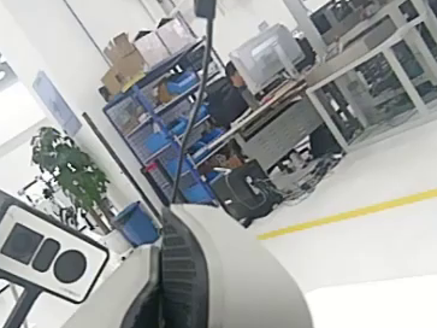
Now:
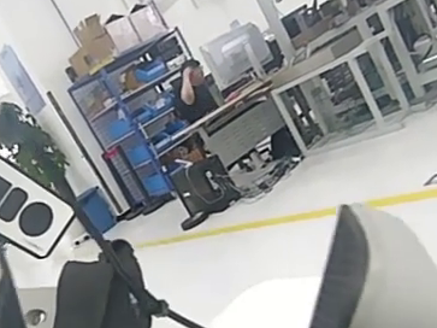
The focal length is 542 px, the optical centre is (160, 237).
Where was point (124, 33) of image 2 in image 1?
[153, 47]
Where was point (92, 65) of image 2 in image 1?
[124, 83]
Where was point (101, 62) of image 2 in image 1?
[133, 78]
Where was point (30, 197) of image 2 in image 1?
[62, 245]
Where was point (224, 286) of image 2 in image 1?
hidden
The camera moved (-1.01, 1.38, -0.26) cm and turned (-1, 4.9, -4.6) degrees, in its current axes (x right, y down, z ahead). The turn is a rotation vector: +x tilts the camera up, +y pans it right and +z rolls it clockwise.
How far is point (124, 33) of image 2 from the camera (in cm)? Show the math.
Same point in image 1: (153, 47)
Lens distortion: small
With the camera's turn undone = (153, 47) rotated by (1, -4.9, 4.6) degrees = (122, 34)
Shift in x = 122 - 124 = -2 px, too small to triangulate
Depth by eye: about 516.0 cm
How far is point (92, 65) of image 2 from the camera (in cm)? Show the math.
Same point in image 1: (124, 83)
Lens distortion: small
With the camera's turn undone = (124, 83) rotated by (1, -4.9, 4.6) degrees = (90, 67)
Shift in x = 90 - 92 = -2 px, too small to triangulate
Depth by eye: about 498.9 cm
